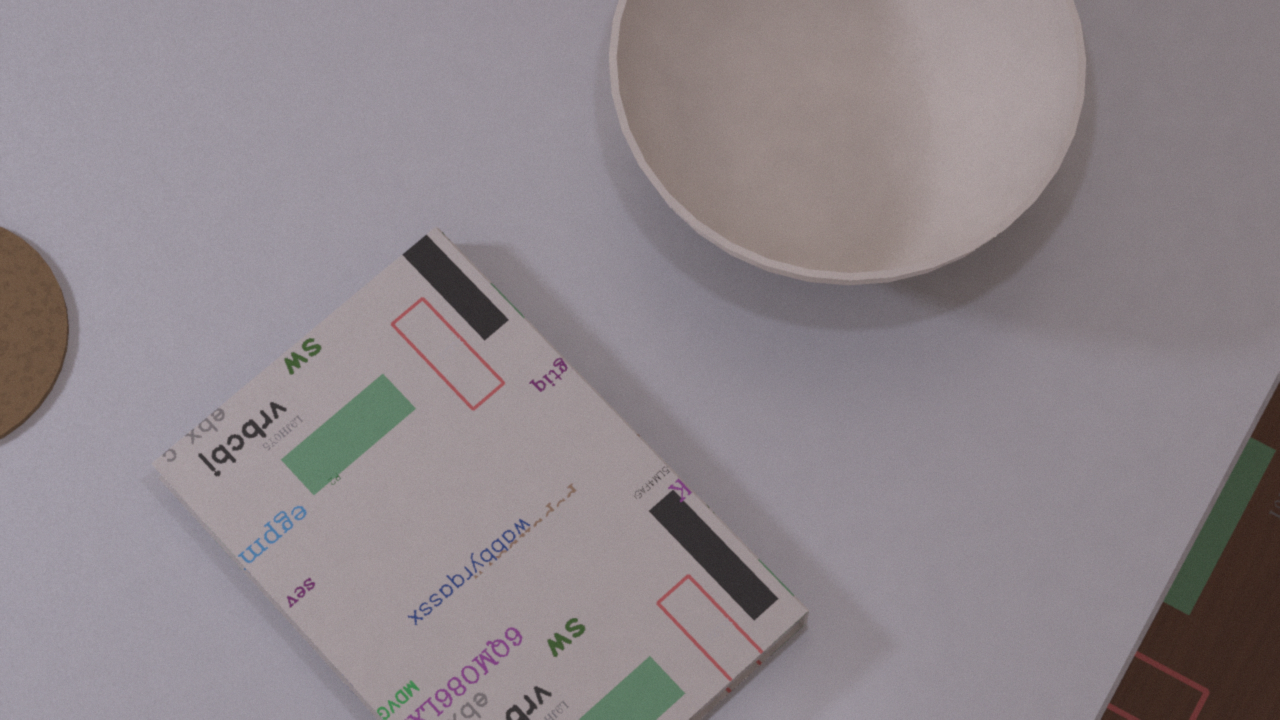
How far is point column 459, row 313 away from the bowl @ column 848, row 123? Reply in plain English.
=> Best guess: 0.180 meters.
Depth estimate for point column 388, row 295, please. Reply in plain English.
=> Its depth is about 1.200 meters.
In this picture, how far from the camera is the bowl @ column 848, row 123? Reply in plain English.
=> It's roughly 1.240 meters from the lens.
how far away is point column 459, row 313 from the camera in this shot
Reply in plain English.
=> Depth: 1.197 meters.
